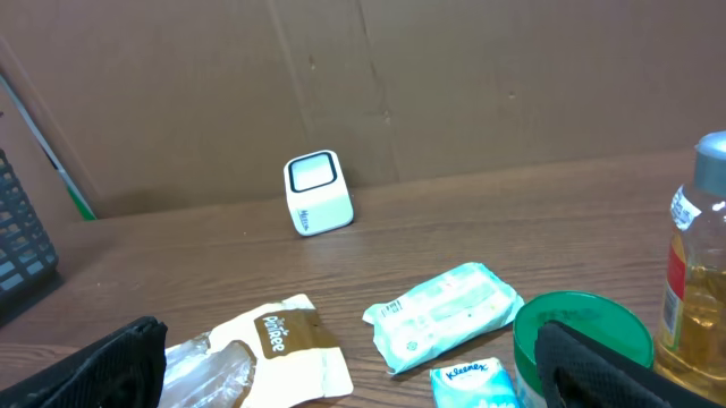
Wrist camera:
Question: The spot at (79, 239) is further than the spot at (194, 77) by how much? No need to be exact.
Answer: 139 mm

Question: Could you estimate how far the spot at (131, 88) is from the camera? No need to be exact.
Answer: 723 mm

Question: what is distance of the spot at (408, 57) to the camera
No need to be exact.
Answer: 545 mm

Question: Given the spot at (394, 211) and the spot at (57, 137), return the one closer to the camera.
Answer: the spot at (394, 211)

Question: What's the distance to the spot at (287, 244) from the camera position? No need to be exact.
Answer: 545 mm

